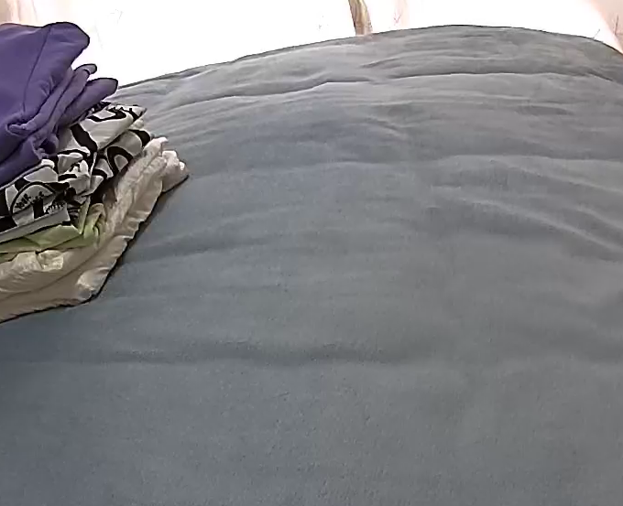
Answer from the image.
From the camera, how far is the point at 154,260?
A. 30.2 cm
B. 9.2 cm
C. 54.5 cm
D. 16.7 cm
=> C
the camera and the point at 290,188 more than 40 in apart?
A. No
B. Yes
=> A
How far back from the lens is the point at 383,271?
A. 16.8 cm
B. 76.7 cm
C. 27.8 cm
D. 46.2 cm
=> D
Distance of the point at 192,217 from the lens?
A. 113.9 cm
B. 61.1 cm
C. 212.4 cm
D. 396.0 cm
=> B
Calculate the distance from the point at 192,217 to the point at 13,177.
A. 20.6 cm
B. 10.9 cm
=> A
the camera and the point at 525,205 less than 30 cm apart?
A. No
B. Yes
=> A
